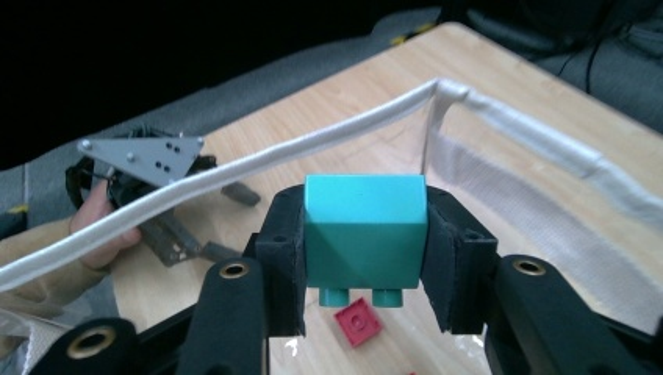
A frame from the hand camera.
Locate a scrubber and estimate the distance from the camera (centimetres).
I can't answer that: there isn't a scrubber in the photo.
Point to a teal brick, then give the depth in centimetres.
(365, 232), 8.3 cm
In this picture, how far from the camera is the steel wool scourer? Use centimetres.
The camera can't see the steel wool scourer from here.
